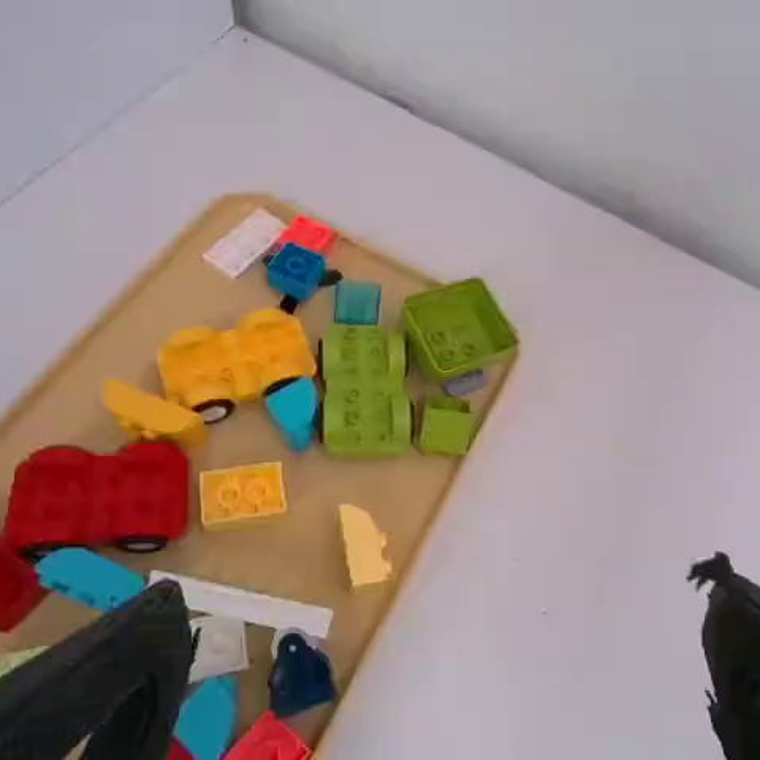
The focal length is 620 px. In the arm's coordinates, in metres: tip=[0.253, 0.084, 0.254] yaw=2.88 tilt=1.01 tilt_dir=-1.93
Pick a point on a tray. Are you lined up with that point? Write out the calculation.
Tray: pixel (314, 493)
Going straight down, the gripper lands at: (367, 720)
Error right in the image ≈ -0.042 m
Error up in the image ≈ 0.130 m
Image right, in the arm's axes = (cos(yaw), sin(yaw)) = (cos(2.88), sin(2.88)) = (-0.966, 0.259)
Image up, in the arm's axes = (-sin(yaw), cos(yaw)) = (-0.259, -0.966)
Move = error right · image right + error up · image up = -0.042 · (-0.966, 0.259) + 0.130 · (-0.259, -0.966) = (0.007, -0.136) m
Target = tip + move = (0.253, 0.084) + (0.007, -0.136) = (0.260, -0.052) m
Distance to move = √(0.007² + (-0.136)²) = 0.136 m
Lined up (within 0.02 m)? 0.136 ≥ 0.02, so no
